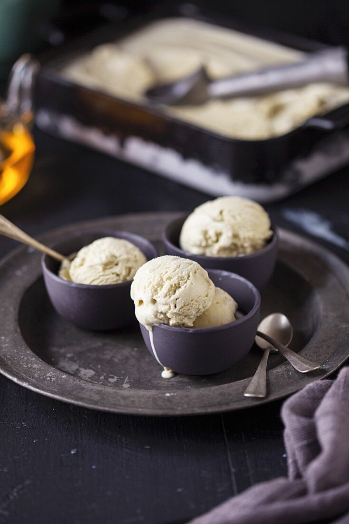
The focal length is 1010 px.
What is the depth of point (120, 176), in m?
1.01
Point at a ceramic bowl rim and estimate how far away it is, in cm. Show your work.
Position in the image: (94, 286)
Endpoints: (50, 277), (153, 244)
Apparent span = √((153 − 50)² + (277 − 244)²) = 108 px
Physical span ≈ 7.6 cm
Depth = focal length × physical span ÷ apparent span = 1010 × 7.6 ÷ 108 = 71.1 cm
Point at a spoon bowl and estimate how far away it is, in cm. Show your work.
Position in the image: (275, 330)
Endpoints: (258, 346), (287, 318)
Apparent span = √((287 − 258)² + (346 − 318)²) = 40 px
Physical span ≈ 2.9 cm
Depth = focal length × physical span ÷ apparent span = 1010 × 2.9 ÷ 40 = 73.2 cm
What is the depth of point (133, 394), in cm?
65.5
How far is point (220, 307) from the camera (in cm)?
68.4
